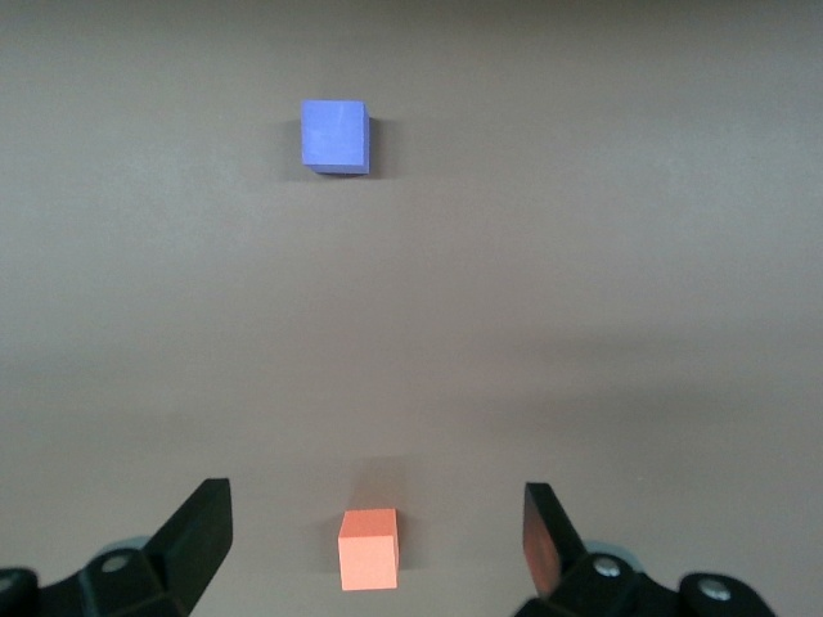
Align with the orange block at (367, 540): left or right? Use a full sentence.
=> The orange block at (367, 540) is positioned to the gripper's left.
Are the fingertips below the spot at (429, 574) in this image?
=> No.
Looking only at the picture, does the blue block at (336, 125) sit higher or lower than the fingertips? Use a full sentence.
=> In the picture, the blue block at (336, 125) appears higher than the fingertips.
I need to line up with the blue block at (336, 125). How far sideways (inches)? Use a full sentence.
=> The left/right displacement of the blue block at (336, 125) relative to the tool tip is 2.4 inches to the left.
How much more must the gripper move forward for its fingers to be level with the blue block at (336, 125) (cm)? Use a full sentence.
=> For the fingertips to be even with the blue block at (336, 125), the arm must advance 33.5 centimeters.
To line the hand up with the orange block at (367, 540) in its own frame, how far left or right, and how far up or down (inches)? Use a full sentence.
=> The sideways and vertical offset from the gripper's axis to the orange block at (367, 540) is 1.5 inches to the left and 9.2 inches down.
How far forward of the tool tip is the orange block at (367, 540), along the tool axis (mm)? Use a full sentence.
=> Only counting the approach direction, the orange block at (367, 540) is forward of the fingertip plane by 352 millimeters.
